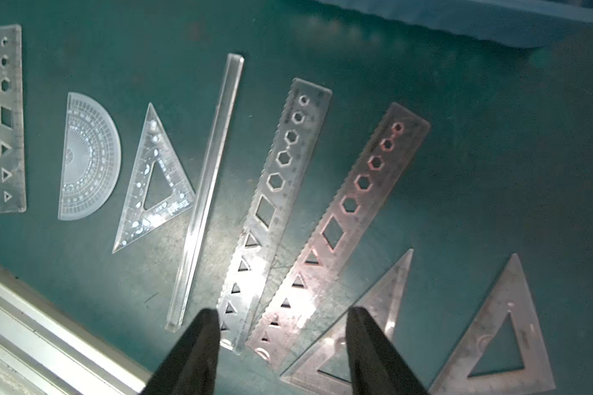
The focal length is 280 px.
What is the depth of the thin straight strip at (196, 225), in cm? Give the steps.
Physical span ≈ 22.4 cm
Opposite edges: (172, 331), (236, 54)
Span in the image = √((236 − 172)² + (331 − 54)²) = 284 px
Distance = focal length × physical span / span in the image = 280 × 22.4 / 284 = 22.1 cm
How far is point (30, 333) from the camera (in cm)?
26.3
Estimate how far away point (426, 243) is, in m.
0.211
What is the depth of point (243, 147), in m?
0.234
